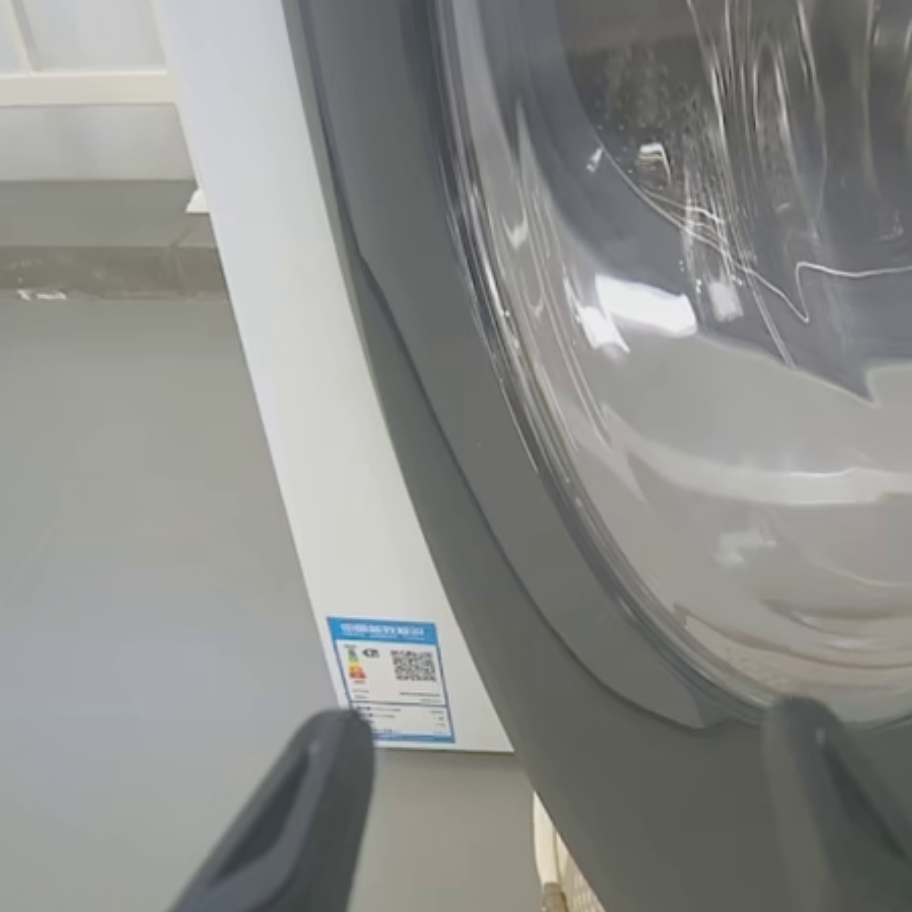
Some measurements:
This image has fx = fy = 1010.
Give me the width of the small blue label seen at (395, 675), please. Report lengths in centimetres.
Close to 6.4 cm.

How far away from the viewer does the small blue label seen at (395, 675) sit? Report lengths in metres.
It's about 0.607 m away.

